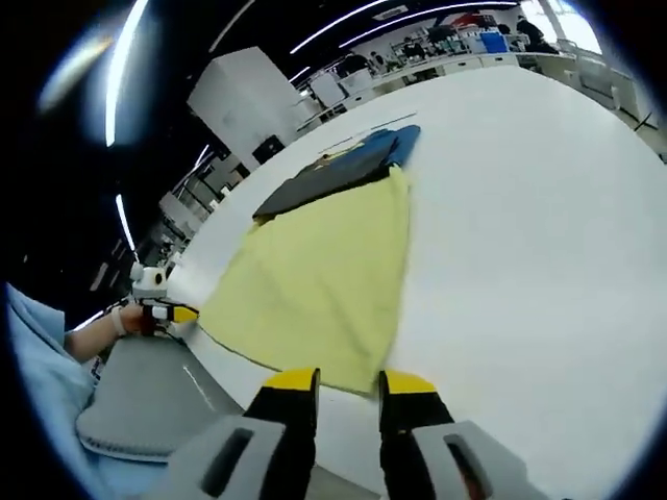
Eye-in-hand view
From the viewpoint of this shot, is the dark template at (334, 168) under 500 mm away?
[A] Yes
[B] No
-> A
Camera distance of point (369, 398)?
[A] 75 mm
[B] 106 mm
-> B
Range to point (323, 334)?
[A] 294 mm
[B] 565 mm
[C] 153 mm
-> C
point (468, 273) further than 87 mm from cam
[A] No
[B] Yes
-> B
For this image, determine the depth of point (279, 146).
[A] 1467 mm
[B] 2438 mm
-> B
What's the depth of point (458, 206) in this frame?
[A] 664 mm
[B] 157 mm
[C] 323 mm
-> B
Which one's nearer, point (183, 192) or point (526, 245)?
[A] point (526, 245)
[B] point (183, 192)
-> A
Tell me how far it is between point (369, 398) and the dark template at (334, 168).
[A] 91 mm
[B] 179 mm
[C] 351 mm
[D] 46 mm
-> C
